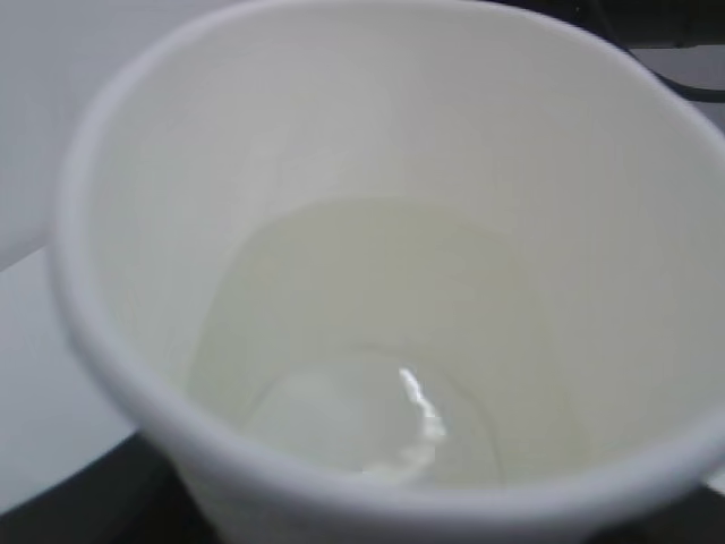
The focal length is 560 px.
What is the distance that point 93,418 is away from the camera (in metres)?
0.330

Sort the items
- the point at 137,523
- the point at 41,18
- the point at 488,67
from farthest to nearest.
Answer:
the point at 41,18 > the point at 488,67 > the point at 137,523

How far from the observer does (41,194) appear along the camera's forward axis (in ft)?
1.574

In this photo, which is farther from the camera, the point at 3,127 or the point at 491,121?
the point at 3,127

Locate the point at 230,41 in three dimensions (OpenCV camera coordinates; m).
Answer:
(-0.022, -0.035, 0.094)

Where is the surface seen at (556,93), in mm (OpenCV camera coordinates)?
(34, -28, 98)

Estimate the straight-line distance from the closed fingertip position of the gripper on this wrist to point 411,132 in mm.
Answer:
58

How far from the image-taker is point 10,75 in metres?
0.437

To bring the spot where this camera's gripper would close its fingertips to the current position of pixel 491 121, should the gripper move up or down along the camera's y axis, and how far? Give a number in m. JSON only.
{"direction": "up", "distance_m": 0.057}

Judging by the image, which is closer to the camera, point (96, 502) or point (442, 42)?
point (96, 502)

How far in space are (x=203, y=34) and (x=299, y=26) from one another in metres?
0.019

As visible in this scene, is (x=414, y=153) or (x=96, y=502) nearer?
(x=96, y=502)

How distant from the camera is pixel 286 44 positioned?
0.101m

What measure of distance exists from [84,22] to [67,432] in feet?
1.064

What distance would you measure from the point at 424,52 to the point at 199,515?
0.292 feet

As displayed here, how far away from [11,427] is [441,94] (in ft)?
1.079

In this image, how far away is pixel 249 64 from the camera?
9.9 cm

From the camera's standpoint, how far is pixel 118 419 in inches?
12.99

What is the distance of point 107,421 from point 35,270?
0.572 ft

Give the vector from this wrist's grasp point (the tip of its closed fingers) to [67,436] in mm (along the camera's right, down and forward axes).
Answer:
(-170, 72, 198)

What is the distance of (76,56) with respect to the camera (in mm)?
460

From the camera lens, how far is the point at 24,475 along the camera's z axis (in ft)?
0.978

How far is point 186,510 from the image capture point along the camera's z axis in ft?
0.259

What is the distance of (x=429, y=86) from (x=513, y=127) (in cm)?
1.8

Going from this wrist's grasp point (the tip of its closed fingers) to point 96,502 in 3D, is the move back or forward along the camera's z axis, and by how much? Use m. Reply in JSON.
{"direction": "back", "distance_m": 0.051}

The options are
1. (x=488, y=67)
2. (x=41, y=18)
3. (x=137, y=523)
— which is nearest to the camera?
(x=137, y=523)

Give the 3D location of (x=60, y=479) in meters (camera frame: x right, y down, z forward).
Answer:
(-0.159, 0.120, 0.297)
